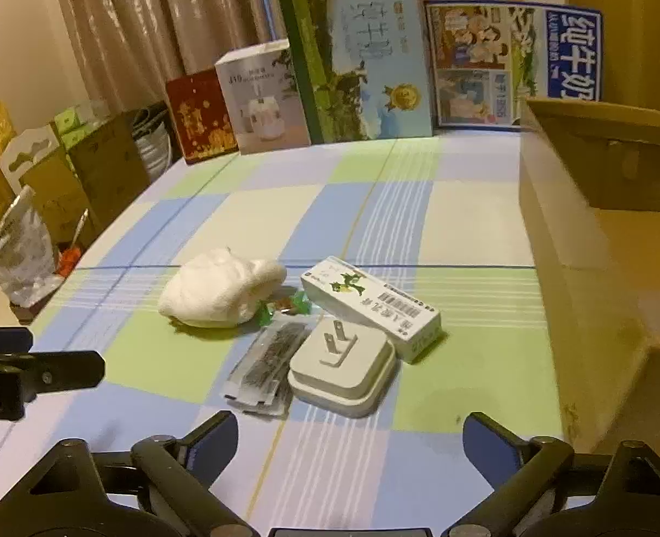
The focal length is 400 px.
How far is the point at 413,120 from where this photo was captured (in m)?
0.61

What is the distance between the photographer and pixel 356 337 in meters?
0.28

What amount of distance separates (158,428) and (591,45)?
0.73 m

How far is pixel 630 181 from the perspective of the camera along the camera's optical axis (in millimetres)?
363

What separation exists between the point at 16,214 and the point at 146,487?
1.28m

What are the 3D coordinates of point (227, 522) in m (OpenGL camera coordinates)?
(-0.018, -0.041, -0.057)

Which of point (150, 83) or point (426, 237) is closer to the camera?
point (426, 237)

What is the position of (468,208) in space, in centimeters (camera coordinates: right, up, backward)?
(15.6, 7.1, -44.2)

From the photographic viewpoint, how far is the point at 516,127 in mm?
599

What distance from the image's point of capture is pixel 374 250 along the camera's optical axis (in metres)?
0.41

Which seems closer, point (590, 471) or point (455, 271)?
point (590, 471)

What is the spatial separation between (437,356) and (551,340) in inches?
3.52

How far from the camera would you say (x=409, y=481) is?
21.6 centimetres

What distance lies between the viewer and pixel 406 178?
0.52 meters

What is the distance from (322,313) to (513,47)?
50.9 cm

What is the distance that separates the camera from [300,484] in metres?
0.23

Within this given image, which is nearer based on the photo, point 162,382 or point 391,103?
point 162,382
